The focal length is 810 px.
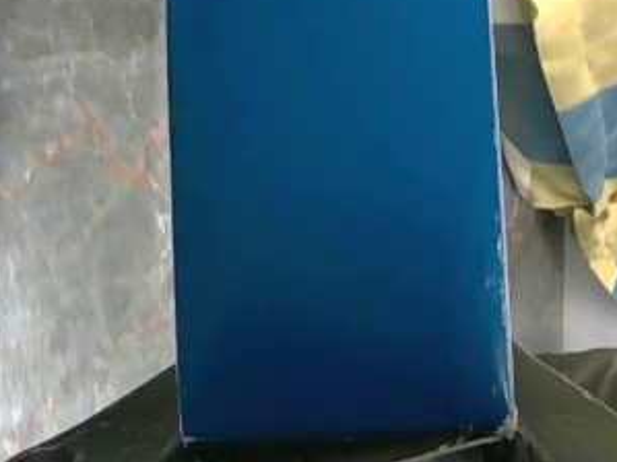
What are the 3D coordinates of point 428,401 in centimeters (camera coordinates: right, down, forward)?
(1.2, 1.7, 7.9)

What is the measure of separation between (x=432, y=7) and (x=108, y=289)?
0.193 m

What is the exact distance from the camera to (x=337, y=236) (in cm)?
8.0

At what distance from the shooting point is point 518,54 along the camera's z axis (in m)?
0.440

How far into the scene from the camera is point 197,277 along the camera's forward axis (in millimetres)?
80

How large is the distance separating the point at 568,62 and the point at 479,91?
35.9cm

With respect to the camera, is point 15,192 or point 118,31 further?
point 118,31

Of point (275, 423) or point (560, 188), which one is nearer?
point (275, 423)

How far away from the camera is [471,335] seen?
0.079 meters

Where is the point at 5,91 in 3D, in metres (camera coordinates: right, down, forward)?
(-0.080, -0.037, 0.219)

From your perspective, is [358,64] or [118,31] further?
[118,31]

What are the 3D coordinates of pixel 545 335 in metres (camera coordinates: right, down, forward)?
(0.221, 0.096, 0.739)

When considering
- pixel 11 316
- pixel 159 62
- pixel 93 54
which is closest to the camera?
pixel 11 316

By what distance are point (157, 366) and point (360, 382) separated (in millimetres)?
205

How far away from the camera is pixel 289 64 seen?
80 mm

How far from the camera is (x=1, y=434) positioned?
22.2cm

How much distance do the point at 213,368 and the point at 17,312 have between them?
0.527 feet

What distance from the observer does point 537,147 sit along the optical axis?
0.529 m

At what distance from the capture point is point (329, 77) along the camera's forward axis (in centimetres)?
8.0

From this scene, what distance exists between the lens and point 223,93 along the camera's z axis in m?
0.081

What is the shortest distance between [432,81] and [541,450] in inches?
1.45

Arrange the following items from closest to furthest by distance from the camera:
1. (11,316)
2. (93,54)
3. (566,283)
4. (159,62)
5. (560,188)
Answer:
1. (11,316)
2. (93,54)
3. (159,62)
4. (560,188)
5. (566,283)
